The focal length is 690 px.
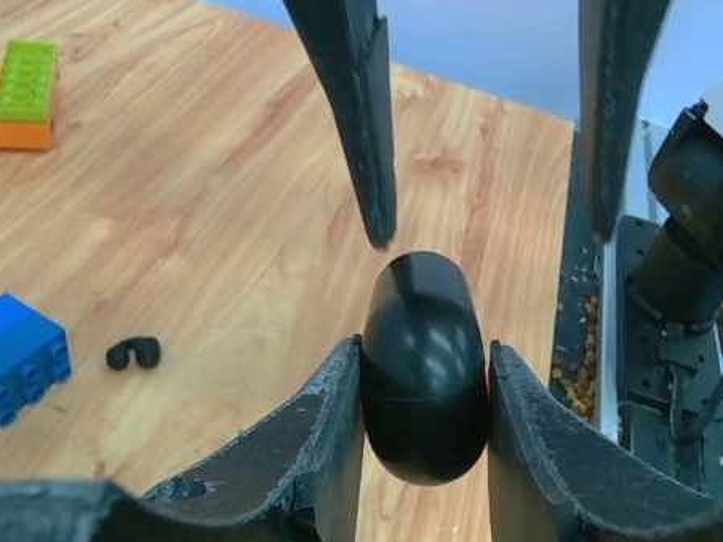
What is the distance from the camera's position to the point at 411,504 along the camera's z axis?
0.341 metres

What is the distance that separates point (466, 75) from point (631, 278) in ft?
1.133

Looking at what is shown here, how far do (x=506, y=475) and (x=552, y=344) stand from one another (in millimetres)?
360

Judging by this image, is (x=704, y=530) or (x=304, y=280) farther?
(x=304, y=280)

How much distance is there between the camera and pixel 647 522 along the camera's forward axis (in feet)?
0.202

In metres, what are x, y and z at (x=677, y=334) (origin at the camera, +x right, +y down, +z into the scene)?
(0.216, 0.044, 0.451)

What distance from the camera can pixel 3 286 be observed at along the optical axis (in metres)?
0.402

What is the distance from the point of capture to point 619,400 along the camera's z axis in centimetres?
41.8

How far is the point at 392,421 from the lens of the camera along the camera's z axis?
0.403 ft

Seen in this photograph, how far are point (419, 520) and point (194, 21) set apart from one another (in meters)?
0.535

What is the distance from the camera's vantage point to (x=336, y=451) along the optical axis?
3.51 inches

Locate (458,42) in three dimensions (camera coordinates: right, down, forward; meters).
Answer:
(0.103, -0.240, 0.720)

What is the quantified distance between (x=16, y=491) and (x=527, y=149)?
0.625 m

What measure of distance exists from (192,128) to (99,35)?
0.157m

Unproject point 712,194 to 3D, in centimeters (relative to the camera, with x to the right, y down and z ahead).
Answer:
(20.7, -4.5, 38.7)

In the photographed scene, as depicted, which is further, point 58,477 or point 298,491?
point 58,477

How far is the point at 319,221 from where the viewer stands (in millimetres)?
493

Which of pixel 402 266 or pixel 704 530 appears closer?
pixel 704 530

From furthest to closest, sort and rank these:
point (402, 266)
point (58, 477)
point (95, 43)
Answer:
point (95, 43) → point (58, 477) → point (402, 266)

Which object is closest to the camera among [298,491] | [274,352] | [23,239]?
[298,491]

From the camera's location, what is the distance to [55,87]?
0.541 metres

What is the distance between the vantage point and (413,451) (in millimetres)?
123

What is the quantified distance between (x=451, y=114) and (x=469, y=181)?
108 millimetres
